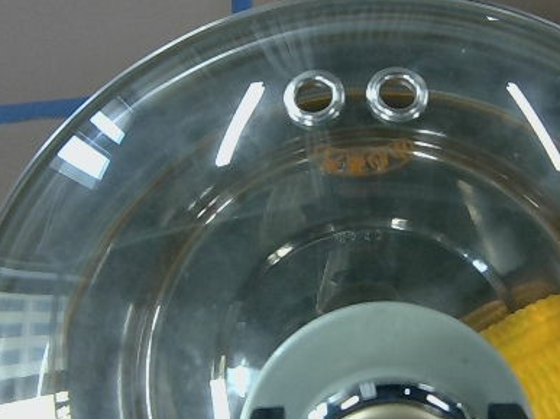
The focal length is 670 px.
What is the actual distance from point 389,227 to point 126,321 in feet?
0.304

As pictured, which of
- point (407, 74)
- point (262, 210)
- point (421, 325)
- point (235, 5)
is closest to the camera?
point (421, 325)

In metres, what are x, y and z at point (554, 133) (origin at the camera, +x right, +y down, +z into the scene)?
(0.084, -0.023, 0.197)

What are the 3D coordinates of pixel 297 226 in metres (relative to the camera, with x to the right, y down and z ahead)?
(0.006, 0.006, 0.230)

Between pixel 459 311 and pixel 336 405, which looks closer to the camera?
pixel 336 405

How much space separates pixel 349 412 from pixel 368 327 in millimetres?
29

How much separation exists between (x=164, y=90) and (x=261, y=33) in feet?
0.112

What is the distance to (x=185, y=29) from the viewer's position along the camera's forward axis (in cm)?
34.2

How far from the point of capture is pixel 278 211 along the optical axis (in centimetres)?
22.6

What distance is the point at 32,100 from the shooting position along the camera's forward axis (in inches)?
13.77

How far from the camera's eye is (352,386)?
0.142m

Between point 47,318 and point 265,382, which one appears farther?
point 47,318

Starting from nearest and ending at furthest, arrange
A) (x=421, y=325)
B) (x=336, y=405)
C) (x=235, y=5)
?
(x=336, y=405), (x=421, y=325), (x=235, y=5)

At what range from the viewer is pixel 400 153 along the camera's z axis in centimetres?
21.5

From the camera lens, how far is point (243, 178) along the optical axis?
22.0cm

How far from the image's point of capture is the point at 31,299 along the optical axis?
209 millimetres

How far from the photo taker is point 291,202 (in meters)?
0.225

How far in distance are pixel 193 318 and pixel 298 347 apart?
75 mm

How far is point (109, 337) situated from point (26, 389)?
0.027 m

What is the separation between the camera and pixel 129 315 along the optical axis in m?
0.223

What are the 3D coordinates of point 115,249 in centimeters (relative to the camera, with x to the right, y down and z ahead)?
(-5.2, 1.2, 21.8)

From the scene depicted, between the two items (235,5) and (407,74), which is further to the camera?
(235,5)

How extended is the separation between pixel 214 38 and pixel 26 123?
0.600ft
